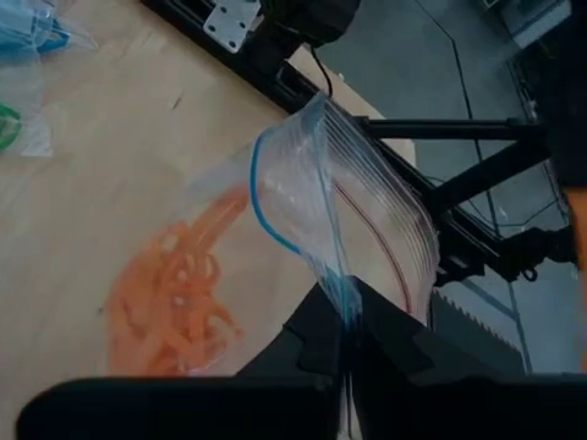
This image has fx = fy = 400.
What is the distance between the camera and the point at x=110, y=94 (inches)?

The point at x=110, y=94 sits about 15.2 inches away.

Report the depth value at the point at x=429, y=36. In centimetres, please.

Approximately 386.3 centimetres.

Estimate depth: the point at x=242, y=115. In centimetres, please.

That's 49.7 centimetres.

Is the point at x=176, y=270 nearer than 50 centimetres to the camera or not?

yes

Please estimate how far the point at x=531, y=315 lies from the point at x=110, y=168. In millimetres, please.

Roughly 2964 millimetres.

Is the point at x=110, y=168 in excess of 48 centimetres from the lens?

no

